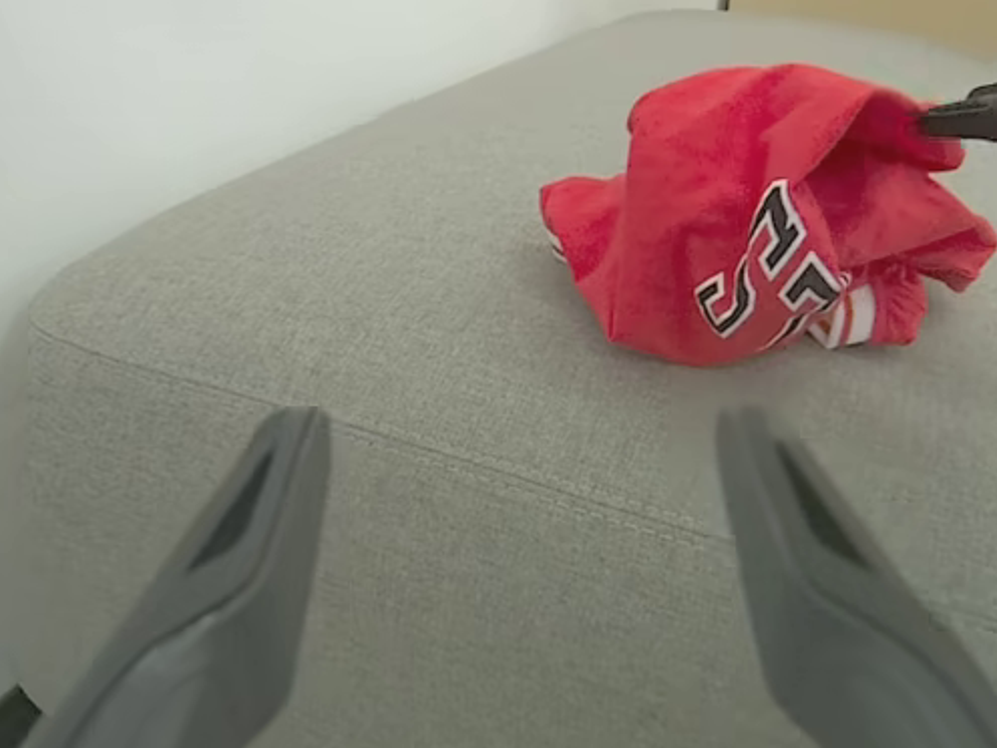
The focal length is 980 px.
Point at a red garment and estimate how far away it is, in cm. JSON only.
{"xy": [770, 228], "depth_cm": 32.2}
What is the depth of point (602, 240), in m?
0.390
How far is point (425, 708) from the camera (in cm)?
36.1
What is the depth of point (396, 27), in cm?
77.3
